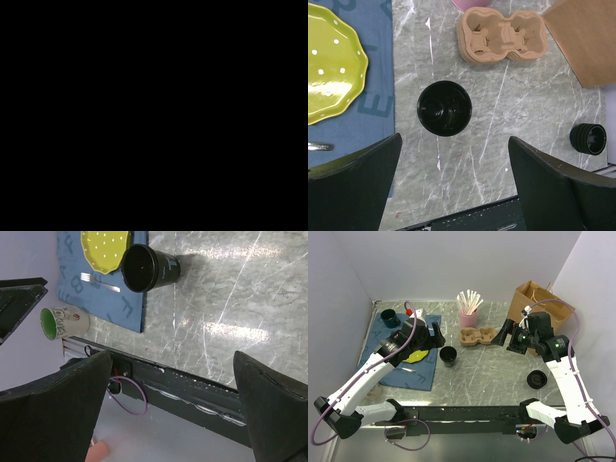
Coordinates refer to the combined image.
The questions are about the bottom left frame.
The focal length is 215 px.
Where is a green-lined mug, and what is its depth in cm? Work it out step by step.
Position in the image: (63, 321)
Endpoints: (41, 325), (89, 318)
Size in the image = √((89 − 41)² + (325 − 318)²) = 49 px
Real size ≈ 15.1 cm
Distance = focal length × real size ÷ size in the image = 215 × 15.1 ÷ 49 = 66.3 cm
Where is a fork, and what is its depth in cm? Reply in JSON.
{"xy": [101, 282], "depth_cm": 62.8}
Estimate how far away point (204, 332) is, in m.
0.467
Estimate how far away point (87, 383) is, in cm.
11.2
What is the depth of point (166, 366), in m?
0.552
